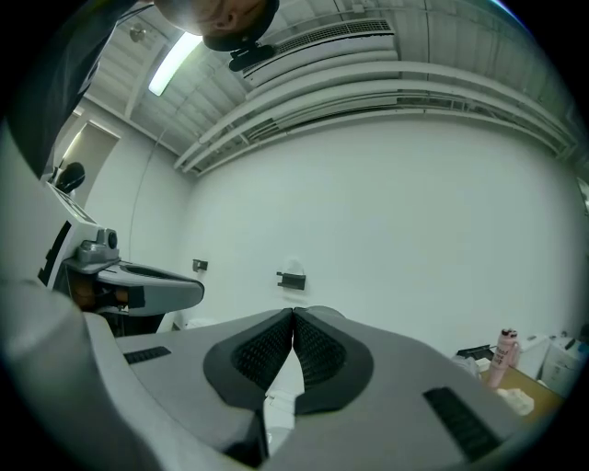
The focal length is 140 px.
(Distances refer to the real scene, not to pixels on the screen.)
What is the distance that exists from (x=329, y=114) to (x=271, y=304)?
1.904 metres

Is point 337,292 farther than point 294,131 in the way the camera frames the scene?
No

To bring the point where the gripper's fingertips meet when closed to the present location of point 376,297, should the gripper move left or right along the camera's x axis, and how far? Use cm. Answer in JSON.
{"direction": "right", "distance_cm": 47.9}

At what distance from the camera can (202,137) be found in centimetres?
143.7

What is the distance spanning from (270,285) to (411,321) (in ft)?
3.119

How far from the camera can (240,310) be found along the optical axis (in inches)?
41.61

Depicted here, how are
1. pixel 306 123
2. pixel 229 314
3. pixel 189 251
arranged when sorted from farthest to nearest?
1. pixel 189 251
2. pixel 306 123
3. pixel 229 314

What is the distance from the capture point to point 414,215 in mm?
699

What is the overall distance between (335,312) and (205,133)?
7.615ft

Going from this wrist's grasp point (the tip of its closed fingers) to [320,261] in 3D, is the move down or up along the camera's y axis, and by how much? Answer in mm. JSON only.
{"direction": "down", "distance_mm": 113}

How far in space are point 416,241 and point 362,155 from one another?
30.79 inches

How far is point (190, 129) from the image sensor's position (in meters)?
1.556

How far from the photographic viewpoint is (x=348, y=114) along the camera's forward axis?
1.060 meters

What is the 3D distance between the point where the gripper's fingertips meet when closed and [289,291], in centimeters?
88.4

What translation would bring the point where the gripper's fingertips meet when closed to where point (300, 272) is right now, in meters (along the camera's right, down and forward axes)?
(0.051, 0.190, 0.800)

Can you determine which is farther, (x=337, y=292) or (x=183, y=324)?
(x=183, y=324)

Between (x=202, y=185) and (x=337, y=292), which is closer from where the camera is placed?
(x=337, y=292)

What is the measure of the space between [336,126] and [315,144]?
33.2 cm

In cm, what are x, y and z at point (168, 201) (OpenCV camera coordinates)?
(-225.6, -64.2, 196.0)

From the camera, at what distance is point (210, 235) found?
1.563 m

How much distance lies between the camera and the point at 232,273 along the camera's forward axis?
1.214 metres

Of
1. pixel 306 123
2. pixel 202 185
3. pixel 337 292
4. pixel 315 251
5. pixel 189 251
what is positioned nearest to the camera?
pixel 337 292

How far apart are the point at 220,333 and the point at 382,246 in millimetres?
893

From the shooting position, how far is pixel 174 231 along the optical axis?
2.038 meters

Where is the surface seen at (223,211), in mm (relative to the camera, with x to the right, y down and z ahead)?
(-864, -311, 1573)

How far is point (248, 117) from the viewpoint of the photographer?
130.5 cm

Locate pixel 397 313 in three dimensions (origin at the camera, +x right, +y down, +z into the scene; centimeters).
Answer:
(57.3, 42.7, 60.7)
